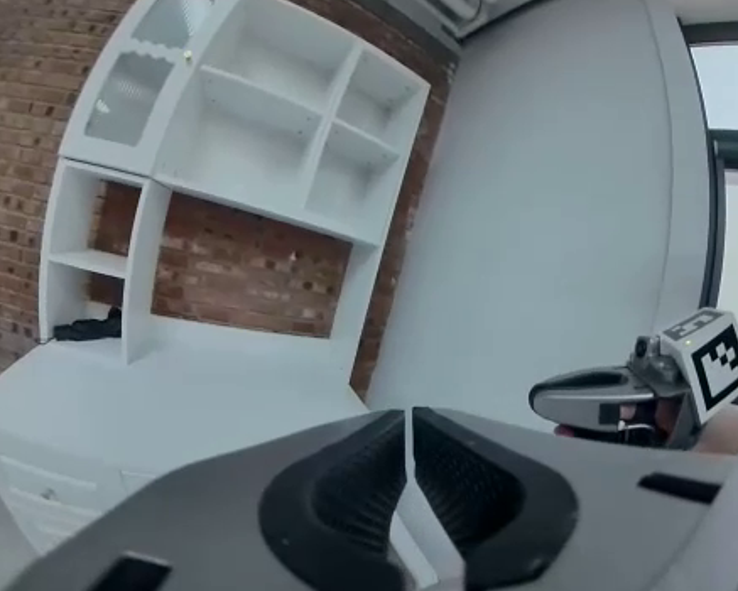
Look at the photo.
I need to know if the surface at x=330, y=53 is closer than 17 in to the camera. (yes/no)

no

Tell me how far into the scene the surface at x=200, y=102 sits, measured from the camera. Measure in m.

about 0.593 m

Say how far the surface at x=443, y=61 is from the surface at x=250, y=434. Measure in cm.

about 185.1 cm

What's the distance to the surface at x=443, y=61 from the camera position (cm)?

about 105.9 cm

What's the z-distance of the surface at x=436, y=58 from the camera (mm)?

about 1038 mm

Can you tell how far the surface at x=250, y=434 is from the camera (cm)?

about 53.9 cm

